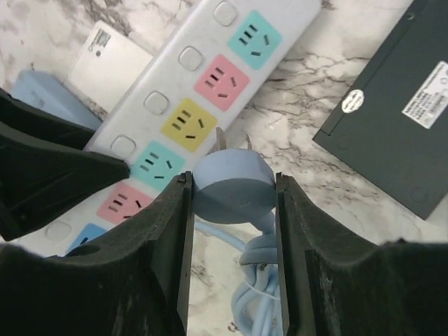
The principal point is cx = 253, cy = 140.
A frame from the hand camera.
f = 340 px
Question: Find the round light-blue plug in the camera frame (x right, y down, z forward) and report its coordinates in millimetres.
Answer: (-8, 14, 131)

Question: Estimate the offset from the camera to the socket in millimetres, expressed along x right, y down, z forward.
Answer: (-35, -38, 258)

